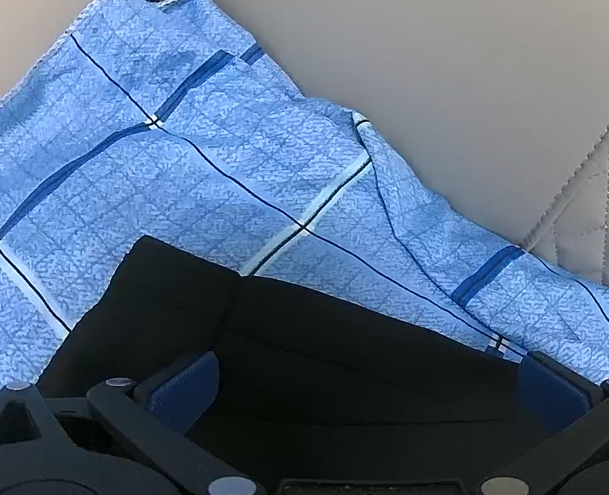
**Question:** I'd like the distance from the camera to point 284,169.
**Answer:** 23.1 cm

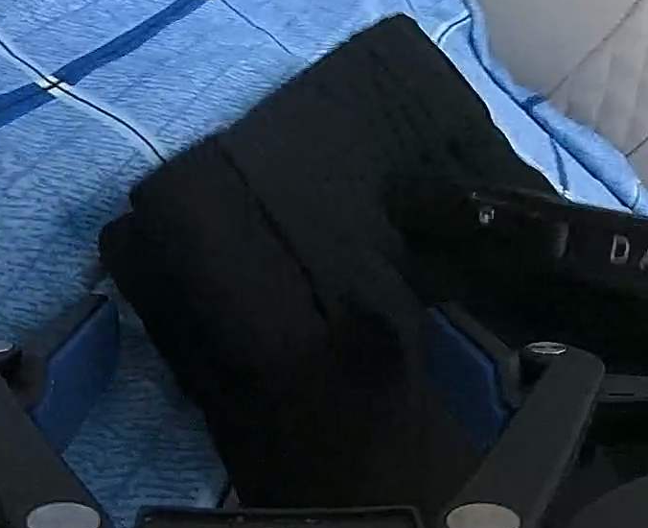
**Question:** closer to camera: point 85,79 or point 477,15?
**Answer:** point 85,79

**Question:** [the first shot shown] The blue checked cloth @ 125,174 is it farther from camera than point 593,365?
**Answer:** yes

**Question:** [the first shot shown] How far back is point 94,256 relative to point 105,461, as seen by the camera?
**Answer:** 12.3 cm

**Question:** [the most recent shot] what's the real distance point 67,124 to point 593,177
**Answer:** 41.1 cm

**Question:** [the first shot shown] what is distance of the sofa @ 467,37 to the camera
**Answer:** 18.9 cm

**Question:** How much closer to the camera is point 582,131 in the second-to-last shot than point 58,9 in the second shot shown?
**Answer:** 4.2 cm

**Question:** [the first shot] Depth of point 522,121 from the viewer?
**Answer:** 19.1 cm

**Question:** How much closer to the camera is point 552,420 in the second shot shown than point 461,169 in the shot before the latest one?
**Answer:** 14.1 cm

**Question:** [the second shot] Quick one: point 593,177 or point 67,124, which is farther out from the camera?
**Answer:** point 593,177

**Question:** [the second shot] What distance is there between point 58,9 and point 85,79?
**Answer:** 3.3 cm

